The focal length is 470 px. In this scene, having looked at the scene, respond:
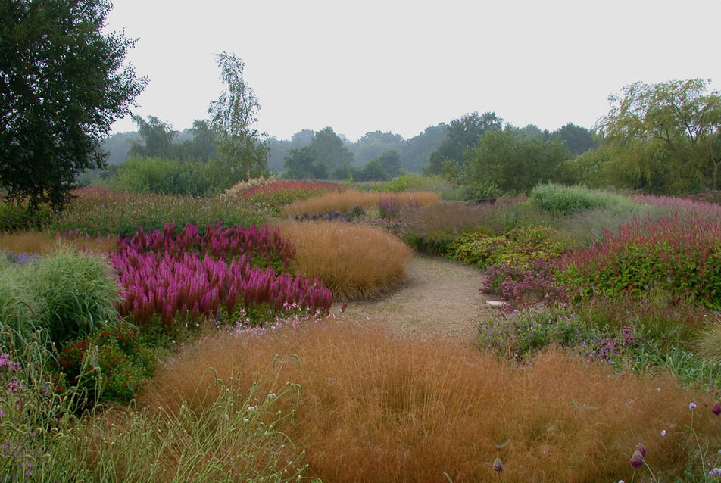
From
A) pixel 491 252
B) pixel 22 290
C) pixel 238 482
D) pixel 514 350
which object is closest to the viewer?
pixel 238 482

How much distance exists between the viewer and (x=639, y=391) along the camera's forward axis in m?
2.57

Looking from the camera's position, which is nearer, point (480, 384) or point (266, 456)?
point (266, 456)

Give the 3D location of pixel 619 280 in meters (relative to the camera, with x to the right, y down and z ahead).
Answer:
(3.05, 0.46, 5.52)

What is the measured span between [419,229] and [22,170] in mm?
8397

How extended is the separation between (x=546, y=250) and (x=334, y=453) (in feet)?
23.5

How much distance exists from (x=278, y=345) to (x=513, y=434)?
168cm

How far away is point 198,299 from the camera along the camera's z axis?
4.38 m

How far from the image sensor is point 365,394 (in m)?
2.65

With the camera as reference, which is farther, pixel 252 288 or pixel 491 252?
pixel 491 252

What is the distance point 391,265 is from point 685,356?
14.0 feet

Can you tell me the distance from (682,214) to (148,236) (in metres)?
9.33

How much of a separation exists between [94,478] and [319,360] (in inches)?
53.1

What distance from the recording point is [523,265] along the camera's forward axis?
295 inches

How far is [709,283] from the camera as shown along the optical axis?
16.3ft

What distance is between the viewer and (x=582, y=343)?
3871 mm

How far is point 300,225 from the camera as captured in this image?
8586mm

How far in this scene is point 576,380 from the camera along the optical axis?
8.83ft

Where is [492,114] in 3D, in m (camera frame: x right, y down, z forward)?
(13.40, -12.86, 47.44)

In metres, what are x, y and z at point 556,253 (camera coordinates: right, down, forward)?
(3.38, 0.20, 8.07)

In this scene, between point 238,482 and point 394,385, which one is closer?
point 238,482

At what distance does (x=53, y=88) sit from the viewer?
31.6 feet

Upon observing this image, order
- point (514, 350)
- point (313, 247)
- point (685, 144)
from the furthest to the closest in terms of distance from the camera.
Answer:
point (685, 144)
point (313, 247)
point (514, 350)
